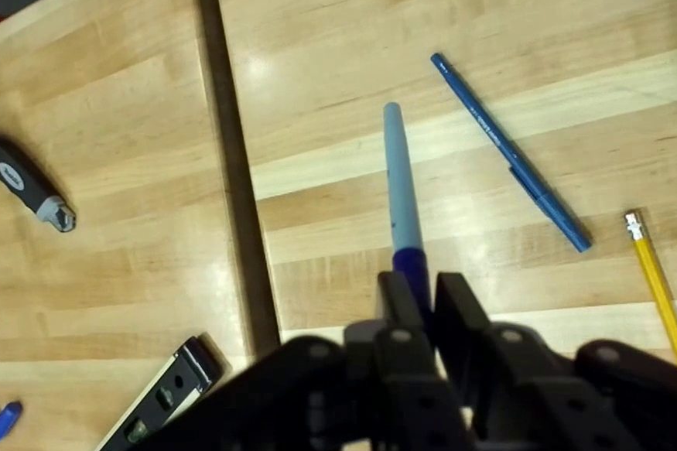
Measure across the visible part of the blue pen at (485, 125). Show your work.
True size ~ 15.2 cm
Edge pixels: (431, 57), (586, 250)
Size in the image = sqrt((586 - 431)**2 + (250 - 57)**2) = 248 px
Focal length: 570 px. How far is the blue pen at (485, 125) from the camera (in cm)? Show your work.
Depth = focal length * true size / size in the image = 570 * 15.2 / 248 = 34.9 cm
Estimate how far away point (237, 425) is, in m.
0.095
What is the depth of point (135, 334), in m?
0.542
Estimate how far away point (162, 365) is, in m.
0.530
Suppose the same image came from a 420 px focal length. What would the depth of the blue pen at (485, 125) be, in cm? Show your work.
Depth = focal length * true size / size in the image = 420 * 15.2 / 248 = 25.7 cm
